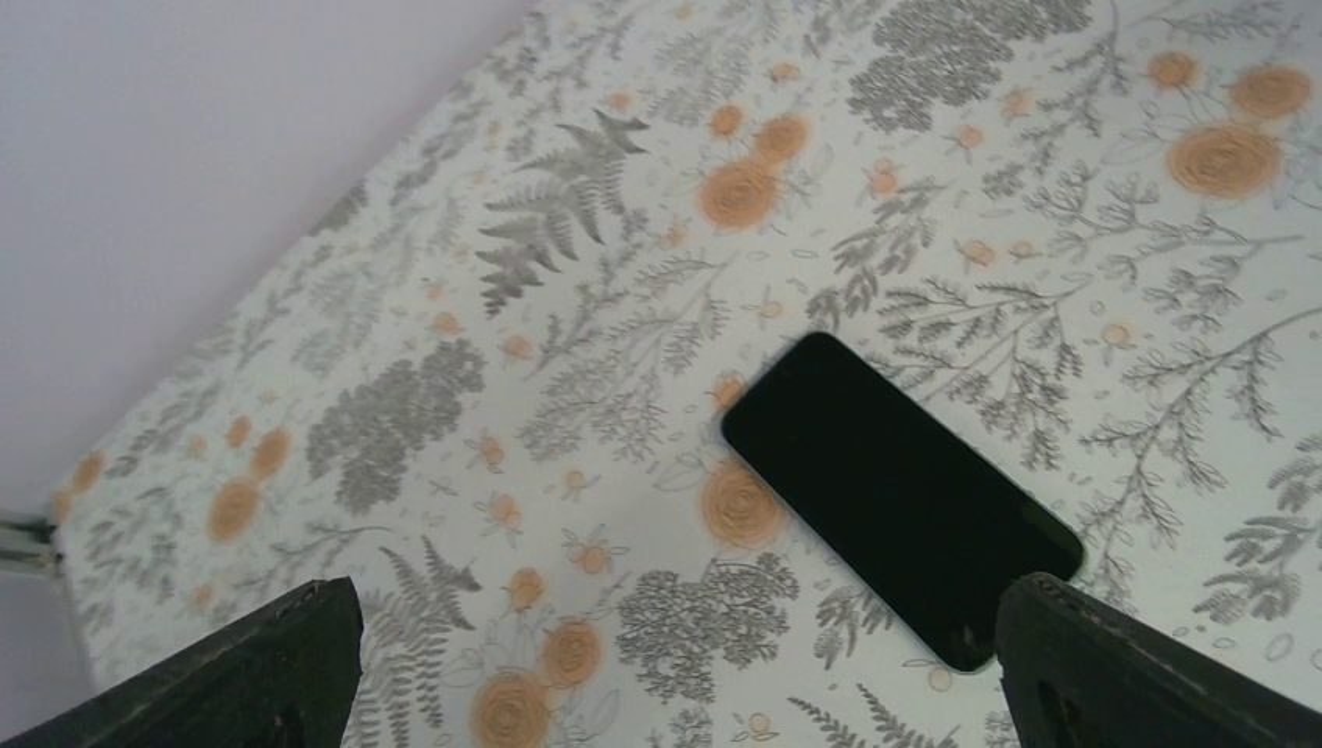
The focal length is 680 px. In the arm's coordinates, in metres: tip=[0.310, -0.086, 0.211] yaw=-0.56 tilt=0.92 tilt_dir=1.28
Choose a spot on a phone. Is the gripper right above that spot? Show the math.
Phone: at (939, 530)
Spot straight below the gripper: (847, 664)
Gap right in the image ≈ 0.042 m
Gap up in the image ≈ 0.049 m
Image right, in the arm's axes = (cos(yaw), sin(yaw)) = (cos(-0.56), sin(-0.56)) = (0.847, -0.531)
Image up, in the arm's axes = (-sin(yaw), cos(yaw)) = (0.531, 0.847)
Move = gap right · image right + gap up · image up = 0.042 · (0.847, -0.531) + 0.049 · (0.531, 0.847) = (0.062, 0.019) m
New position = tip + move = (0.310, -0.086) + (0.062, 0.019) = (0.372, -0.067) m
Distance to move = √(0.062² + 0.019²) = 0.065 m
Lined up (within 0.02 m)? 0.065 ≥ 0.02, so no
